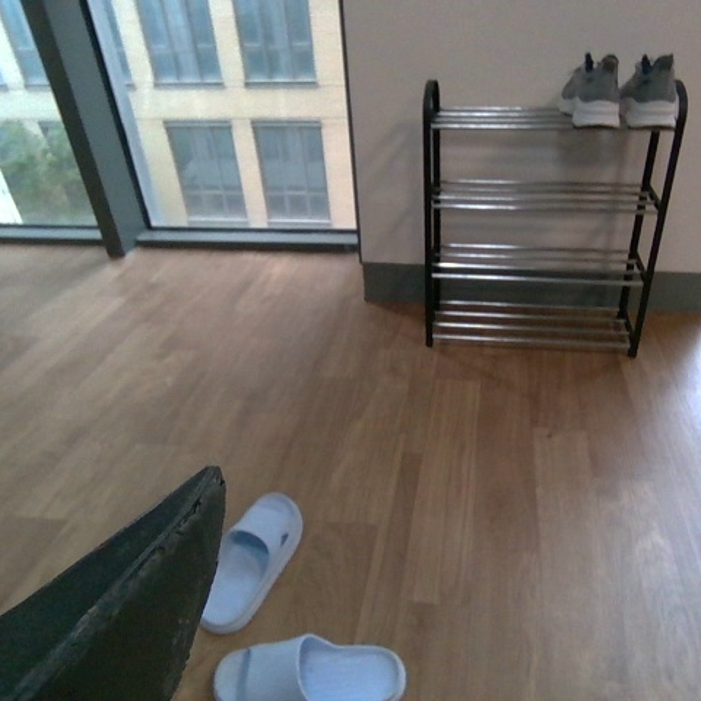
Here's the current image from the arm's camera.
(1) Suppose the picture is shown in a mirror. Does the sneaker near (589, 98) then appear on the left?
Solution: Yes.
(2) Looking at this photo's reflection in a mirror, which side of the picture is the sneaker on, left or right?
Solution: Left.
